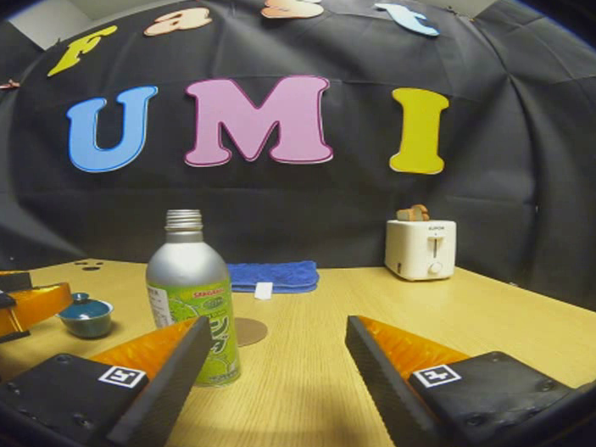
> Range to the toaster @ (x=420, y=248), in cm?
51.5 cm
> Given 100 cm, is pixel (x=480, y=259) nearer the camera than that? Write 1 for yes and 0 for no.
1
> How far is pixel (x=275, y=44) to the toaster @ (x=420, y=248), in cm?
68.3 cm
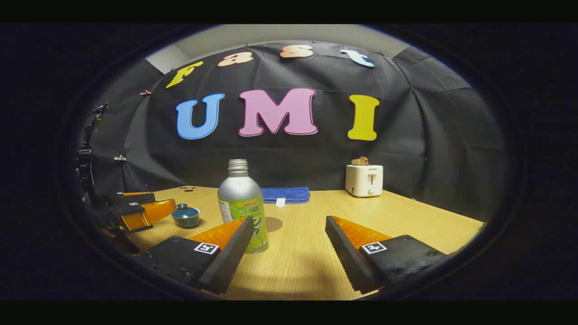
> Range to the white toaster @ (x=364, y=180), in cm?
49.9 cm
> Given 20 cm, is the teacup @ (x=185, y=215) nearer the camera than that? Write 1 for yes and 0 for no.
0
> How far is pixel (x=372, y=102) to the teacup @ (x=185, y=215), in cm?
87.8 cm
